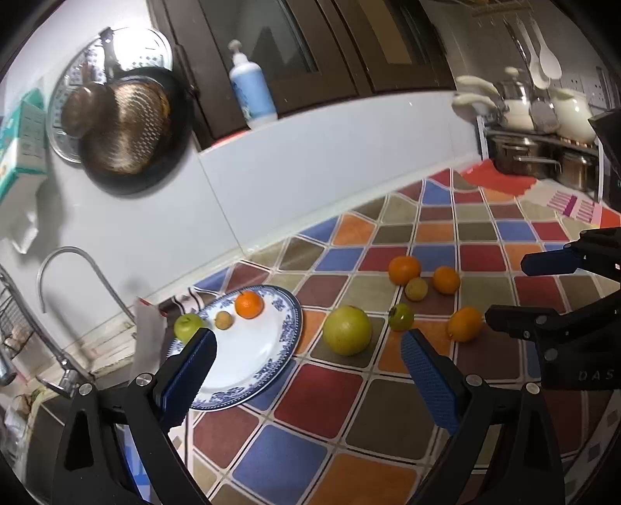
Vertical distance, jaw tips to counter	11.1 cm
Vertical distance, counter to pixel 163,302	4.1 cm
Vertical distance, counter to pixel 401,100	22.8 cm
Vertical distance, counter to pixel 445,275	2.5 cm
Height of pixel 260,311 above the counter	0.0 cm
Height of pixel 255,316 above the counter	0.0 cm
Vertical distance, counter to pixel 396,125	17.4 cm
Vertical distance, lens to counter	20.3 cm
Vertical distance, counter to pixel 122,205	23.8 cm
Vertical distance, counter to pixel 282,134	21.8 cm
